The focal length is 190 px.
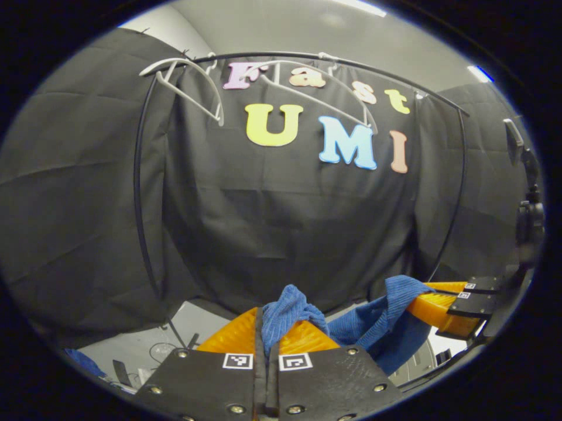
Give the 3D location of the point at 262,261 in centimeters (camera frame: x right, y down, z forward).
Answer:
(-9.7, 31.3, 98.3)

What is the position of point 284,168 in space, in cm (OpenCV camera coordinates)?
(2.1, -23.2, 89.7)

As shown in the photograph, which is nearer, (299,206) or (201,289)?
(299,206)

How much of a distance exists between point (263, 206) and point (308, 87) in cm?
89.5

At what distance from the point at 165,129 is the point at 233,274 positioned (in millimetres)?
1073

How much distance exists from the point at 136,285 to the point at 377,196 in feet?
5.005

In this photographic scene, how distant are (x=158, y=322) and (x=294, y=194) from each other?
1.446 meters

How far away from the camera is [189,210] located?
0.900 m

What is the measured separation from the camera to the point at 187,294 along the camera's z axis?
1.076m

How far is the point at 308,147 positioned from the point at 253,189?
37.5cm

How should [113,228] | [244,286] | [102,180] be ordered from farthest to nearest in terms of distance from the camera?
[244,286] → [113,228] → [102,180]

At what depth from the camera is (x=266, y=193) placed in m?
0.897

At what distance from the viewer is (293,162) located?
901mm

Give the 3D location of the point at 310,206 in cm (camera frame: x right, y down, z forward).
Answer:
(14.6, -2.4, 91.1)

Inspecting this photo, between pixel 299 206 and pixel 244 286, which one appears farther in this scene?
pixel 244 286

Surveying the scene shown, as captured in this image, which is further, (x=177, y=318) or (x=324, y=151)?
(x=177, y=318)

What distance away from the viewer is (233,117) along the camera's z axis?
0.911 meters

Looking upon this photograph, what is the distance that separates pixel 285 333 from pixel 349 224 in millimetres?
946

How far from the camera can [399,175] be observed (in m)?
0.951

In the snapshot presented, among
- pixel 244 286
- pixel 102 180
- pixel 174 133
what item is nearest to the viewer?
pixel 102 180

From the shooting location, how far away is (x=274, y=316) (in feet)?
0.349

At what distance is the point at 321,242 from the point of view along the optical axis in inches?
38.28

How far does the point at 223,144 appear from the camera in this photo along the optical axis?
0.886m
